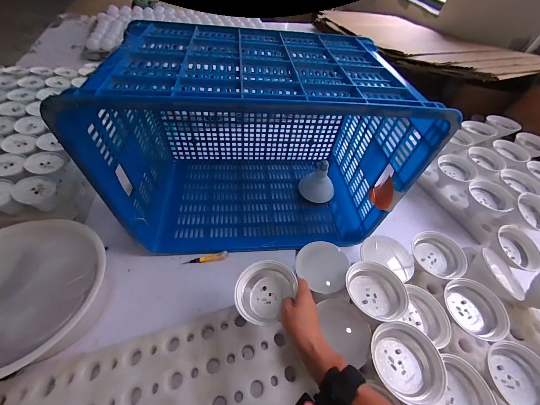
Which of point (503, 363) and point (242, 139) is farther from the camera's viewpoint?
point (242, 139)

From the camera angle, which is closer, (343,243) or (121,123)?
(121,123)

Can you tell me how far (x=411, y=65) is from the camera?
1021 mm

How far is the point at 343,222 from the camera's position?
26.85 inches

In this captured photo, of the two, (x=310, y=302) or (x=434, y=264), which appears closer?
(x=310, y=302)

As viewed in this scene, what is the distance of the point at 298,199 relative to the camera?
28.75 inches

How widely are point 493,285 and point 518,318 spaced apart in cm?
15.8

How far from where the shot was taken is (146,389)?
1.348ft

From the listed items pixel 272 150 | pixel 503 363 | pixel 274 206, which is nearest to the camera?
pixel 503 363

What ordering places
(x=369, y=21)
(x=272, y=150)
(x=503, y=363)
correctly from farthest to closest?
1. (x=369, y=21)
2. (x=272, y=150)
3. (x=503, y=363)

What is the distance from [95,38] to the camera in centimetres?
111.8

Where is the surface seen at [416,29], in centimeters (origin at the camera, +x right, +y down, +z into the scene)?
(100.2, -117.9, 156.1)

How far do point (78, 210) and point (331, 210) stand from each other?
2.259 feet

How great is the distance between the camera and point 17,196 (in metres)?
0.449

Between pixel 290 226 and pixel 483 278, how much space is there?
447 mm

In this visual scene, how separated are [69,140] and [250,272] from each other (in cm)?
34.6

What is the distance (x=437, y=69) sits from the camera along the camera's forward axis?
91.1cm

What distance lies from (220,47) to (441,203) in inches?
32.15

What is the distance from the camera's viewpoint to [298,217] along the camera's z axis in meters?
0.692

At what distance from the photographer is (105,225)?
651 millimetres

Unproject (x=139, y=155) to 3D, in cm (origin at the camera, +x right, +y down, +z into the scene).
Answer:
(-29.9, -10.7, 52.5)

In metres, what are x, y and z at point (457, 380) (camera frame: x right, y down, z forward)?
(0.336, 0.319, 0.410)

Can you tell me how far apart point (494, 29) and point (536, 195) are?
1.201 m
